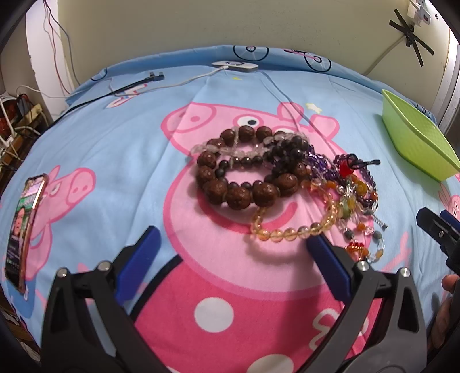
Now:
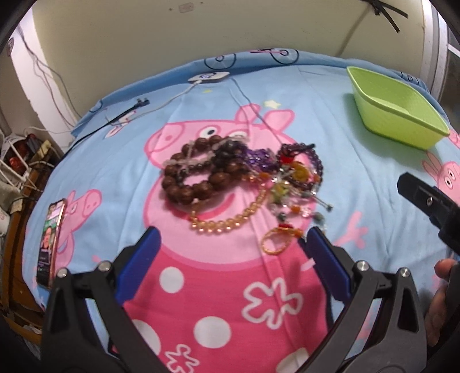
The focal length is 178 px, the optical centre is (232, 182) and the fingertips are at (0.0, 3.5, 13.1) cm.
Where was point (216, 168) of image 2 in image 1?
[281, 168]
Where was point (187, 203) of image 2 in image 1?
[241, 208]
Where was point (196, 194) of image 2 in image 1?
[257, 198]
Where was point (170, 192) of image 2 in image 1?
[214, 190]
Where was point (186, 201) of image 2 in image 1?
[242, 206]
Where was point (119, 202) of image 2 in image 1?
[122, 192]
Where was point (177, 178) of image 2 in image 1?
[217, 172]
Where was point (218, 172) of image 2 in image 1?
[285, 173]
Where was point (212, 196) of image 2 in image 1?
[275, 202]
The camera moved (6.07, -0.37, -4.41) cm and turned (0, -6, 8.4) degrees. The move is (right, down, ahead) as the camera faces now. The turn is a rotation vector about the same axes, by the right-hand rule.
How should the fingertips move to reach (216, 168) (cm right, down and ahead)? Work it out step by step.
Same point in image 1: (281, 168)
Lens distortion: small
Without the rotation = (281, 168) rotated by (0, 6, -8.4) degrees = (299, 159)
Shift in x = 299 - 216 = 83 px
Pixels from centre = 299 - 232 = 67 px
Depth = (focal length * move right - pixels from centre * move ahead) / shift = (178 * 6.07 - 67 * (-4.41)) / 83 = (1080.46 - (-295.47)) / 83 = 1375.93 / 83 = 16.6 cm
Right of the camera = (x - centre x) * depth / focal length = (216 - 232) * 16.6 / 178 = -1.5 cm
Down from the camera = (y - centre y) * depth / focal length = (168 - 182) * 16.6 / 178 = -1.3 cm
From the fingertips = (right, down, depth) - fingertips = (-1.5, -1.3, 16.6) - (0.0, 3.5, 13.1) = (-1.5, -4.8, 3.5) cm
Would the fingertips close on that exact spot? no
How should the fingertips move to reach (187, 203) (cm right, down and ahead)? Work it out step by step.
Same point in image 1: (241, 208)
Lens distortion: small
Without the rotation = (241, 208) rotated by (0, 6, -8.4) degrees = (264, 205)
Shift in x = 264 - 187 = 77 px
Pixels from centre = 264 - 232 = 32 px
Depth = (focal length * move right - pixels from centre * move ahead) / shift = (178 * 6.07 - 32 * (-4.41)) / 77 = (1080.46 - (-141.12)) / 77 = 1221.58 / 77 = 15.9 cm
Right of the camera: about -4.1 cm
Down from the camera: about 2.0 cm
From the fingertips = (right, down, depth) - fingertips = (-4.1, 2.0, 15.9) - (0.0, 3.5, 13.1) = (-4.1, -1.5, 2.8) cm
Would the fingertips close on that exact spot? no
